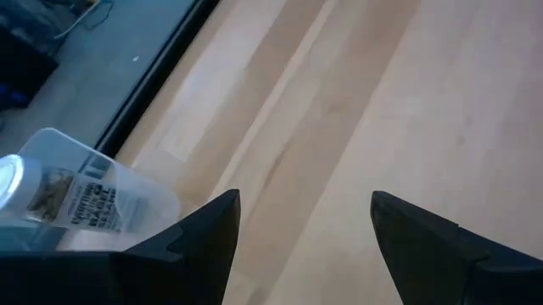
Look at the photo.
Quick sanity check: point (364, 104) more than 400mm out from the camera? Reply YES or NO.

NO

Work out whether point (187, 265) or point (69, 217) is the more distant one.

point (69, 217)

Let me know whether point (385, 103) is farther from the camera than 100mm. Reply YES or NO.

YES

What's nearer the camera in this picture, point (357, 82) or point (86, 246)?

point (357, 82)

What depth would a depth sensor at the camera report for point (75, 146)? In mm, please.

roughly 247mm

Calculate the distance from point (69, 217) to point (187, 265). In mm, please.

roughly 206mm

